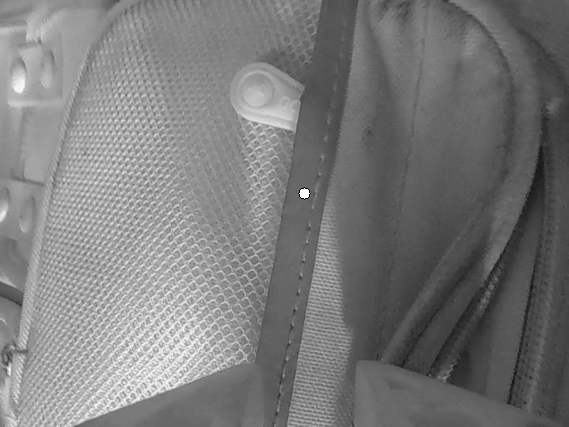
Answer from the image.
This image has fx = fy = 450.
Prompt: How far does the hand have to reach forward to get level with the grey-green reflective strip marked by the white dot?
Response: 0.8 inches

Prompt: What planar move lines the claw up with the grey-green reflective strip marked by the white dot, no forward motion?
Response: left 0.0 inches / up 1.4 inches

